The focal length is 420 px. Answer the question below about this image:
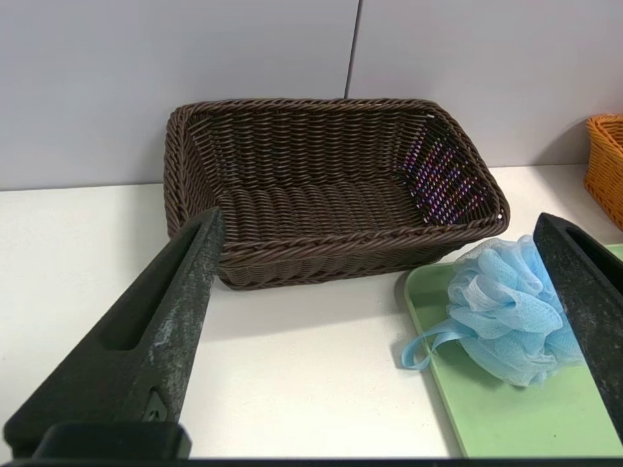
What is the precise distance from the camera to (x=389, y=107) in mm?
455

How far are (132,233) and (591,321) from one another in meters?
0.432

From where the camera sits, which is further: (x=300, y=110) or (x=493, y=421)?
(x=300, y=110)

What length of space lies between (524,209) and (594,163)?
11.7 cm

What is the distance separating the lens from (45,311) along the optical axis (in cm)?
38.1

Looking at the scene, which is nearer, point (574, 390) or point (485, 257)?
point (485, 257)

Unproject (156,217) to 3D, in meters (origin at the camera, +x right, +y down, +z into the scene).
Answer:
(-0.164, -0.017, 0.462)

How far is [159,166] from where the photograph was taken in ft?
1.575

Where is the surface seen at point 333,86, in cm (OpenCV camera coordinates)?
(2.4, -15.5, 44.0)

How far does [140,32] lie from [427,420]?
1.343 feet

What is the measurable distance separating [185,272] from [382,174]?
443 millimetres

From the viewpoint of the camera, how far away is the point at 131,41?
14.84 inches

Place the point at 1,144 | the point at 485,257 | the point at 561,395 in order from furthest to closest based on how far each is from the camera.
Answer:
the point at 1,144 > the point at 561,395 > the point at 485,257

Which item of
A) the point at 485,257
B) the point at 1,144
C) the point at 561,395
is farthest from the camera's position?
the point at 1,144

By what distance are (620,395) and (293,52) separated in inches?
15.55

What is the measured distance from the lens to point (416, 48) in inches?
16.63

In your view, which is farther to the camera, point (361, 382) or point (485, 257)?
point (361, 382)

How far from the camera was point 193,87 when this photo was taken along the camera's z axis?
1.367 ft

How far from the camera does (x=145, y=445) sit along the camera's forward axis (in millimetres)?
61

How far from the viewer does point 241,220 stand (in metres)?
0.451

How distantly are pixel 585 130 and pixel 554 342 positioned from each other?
1.267 ft

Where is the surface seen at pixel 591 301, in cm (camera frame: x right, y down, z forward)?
(6.5, 1.6, 9.1)

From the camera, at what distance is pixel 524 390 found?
0.354 metres
